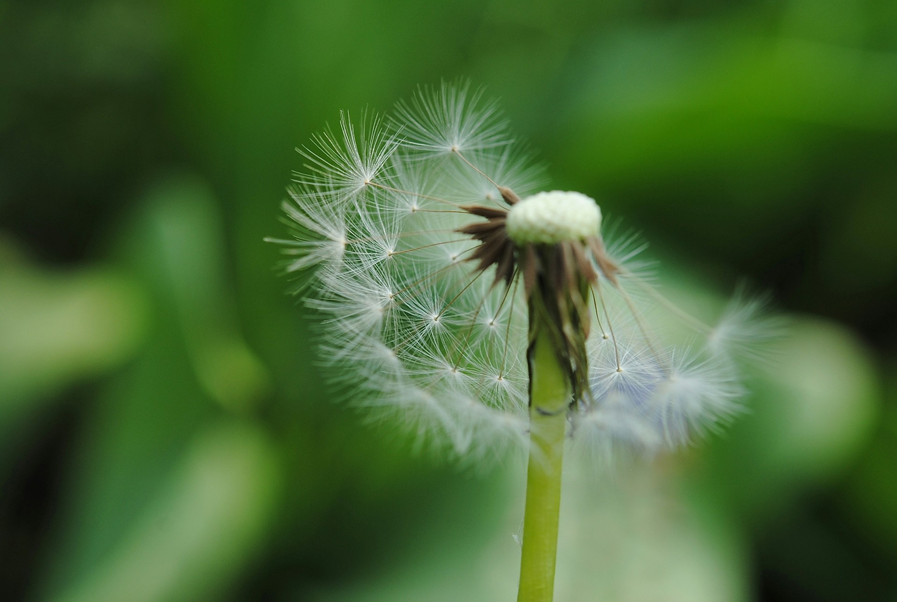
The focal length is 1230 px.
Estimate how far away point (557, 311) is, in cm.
8.4
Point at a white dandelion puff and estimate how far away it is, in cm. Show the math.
Location: (493, 289)
Endpoints: (299, 178), (722, 421)
Span in pixels = sqrt((722 - 299)**2 + (421 - 178)**2) = 488 px
True span ~ 4.3 cm
Depth = focal length * true span / span in pixels = 1230 * 4.3 / 488 = 10.8 cm
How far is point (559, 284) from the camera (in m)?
0.084
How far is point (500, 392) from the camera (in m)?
0.107
